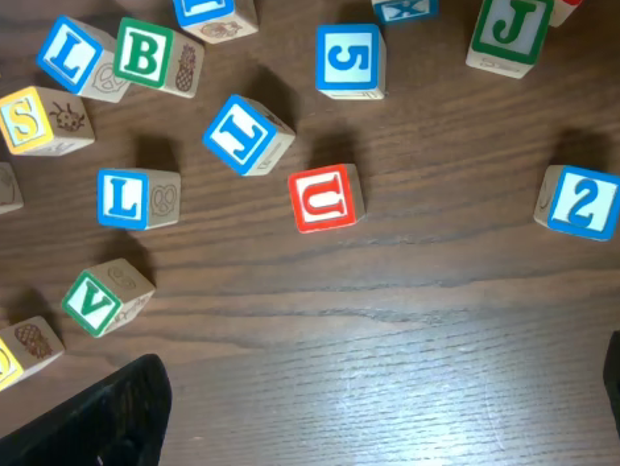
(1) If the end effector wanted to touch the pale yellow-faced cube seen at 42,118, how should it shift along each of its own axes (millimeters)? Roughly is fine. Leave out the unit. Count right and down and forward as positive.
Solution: [-179, -30, +158]
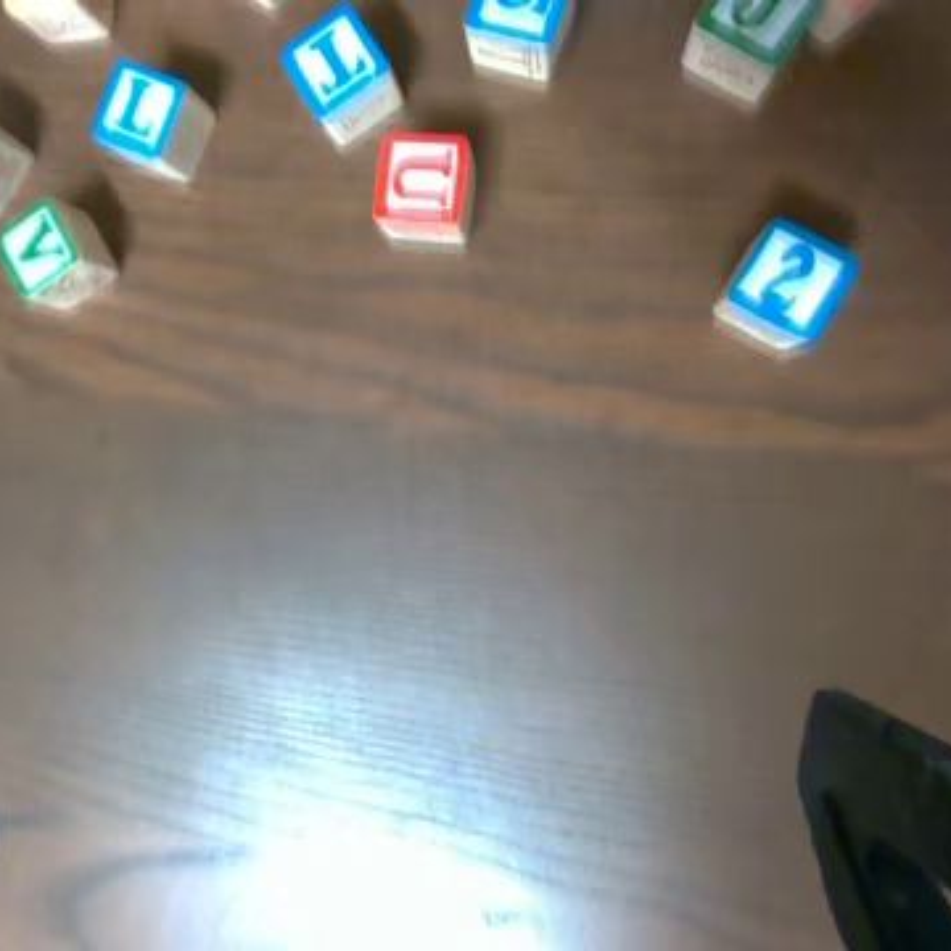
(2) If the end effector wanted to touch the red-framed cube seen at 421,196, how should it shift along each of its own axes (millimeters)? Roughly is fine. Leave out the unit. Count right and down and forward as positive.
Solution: [+18, -35, +231]
